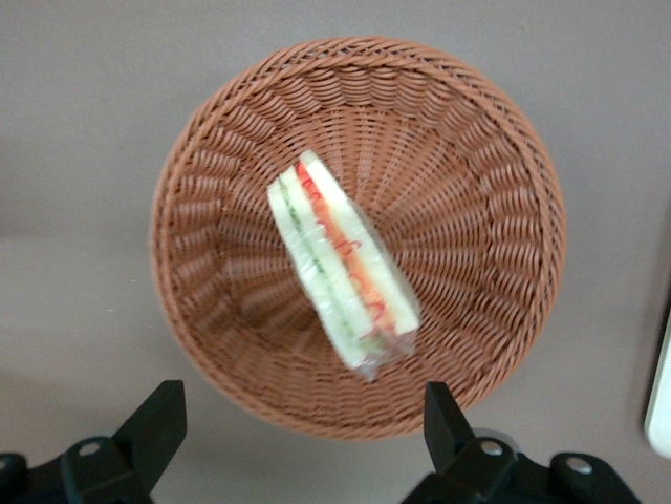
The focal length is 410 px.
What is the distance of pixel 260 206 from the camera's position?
1.039ft

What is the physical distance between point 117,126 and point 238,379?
0.720 feet

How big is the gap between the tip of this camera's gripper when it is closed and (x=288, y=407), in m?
0.179

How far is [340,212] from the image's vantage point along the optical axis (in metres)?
0.254

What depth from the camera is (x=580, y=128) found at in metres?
0.316

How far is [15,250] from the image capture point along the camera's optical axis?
34.0 cm

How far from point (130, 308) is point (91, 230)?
0.073m

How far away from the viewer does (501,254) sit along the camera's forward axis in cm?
31.6

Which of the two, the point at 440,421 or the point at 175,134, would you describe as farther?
the point at 175,134

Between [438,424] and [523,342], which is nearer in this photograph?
[438,424]

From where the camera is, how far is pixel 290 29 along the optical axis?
29.9 cm

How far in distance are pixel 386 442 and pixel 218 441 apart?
16.0 centimetres

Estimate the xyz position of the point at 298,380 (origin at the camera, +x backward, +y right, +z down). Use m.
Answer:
(-0.343, -0.034, 0.104)

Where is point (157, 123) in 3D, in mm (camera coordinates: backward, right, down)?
(-315, -141, -104)

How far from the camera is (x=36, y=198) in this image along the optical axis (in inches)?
12.98

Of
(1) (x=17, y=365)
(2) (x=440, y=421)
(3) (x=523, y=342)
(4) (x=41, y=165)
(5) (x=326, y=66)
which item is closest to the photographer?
(2) (x=440, y=421)

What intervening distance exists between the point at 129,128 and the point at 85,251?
4.35 inches

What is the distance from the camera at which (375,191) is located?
31.0cm

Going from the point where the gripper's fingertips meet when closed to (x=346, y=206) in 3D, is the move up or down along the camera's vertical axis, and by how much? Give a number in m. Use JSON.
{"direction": "up", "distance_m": 0.085}

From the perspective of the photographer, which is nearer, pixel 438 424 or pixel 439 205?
pixel 438 424

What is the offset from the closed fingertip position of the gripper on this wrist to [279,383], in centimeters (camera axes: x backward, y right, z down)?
(-17.2, -3.7, 5.2)

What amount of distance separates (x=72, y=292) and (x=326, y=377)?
23.1 centimetres

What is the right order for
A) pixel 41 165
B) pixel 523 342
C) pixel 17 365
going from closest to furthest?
1. pixel 523 342
2. pixel 41 165
3. pixel 17 365

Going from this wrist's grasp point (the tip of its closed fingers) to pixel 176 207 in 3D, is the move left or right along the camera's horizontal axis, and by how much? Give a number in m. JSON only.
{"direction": "left", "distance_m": 0.101}

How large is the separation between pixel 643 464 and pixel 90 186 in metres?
0.562

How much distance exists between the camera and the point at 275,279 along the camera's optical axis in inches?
13.06

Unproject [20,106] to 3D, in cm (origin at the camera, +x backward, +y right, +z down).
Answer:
(-31.2, -24.5, -11.6)
